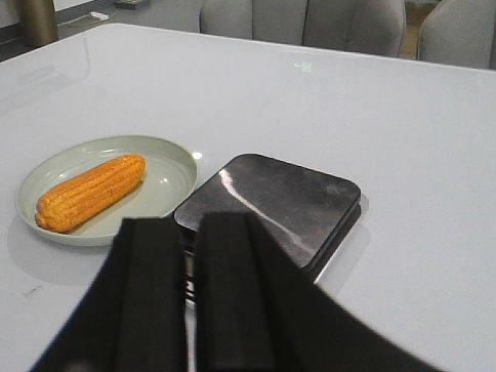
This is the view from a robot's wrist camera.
After a left-right mirror of this image, would the corn sit in the left or right half? right
Gust hitting the corn on its outward-facing side: would it move right or left in the photo? right
